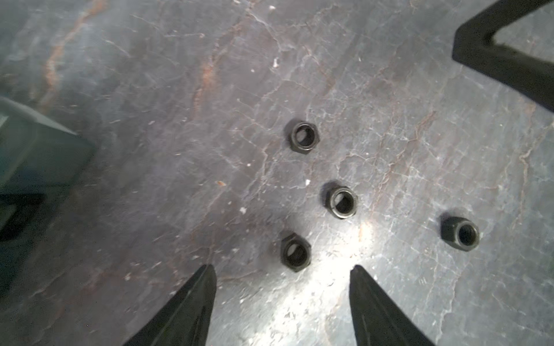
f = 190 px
If you stood in front of the camera looking at it, would the black nut at pixel x=460, y=234 be on your left? -> yes
If you crop this photo a little at a time from the bottom edge, which of the dark hex nut at pixel x=304, y=135 or the black nut at pixel x=460, y=234 gets cut off first? -> the black nut
To pan the camera from the dark hex nut at pixel x=304, y=135 toward the black nut at pixel x=460, y=234, which way should it not turn, right or left? -> left
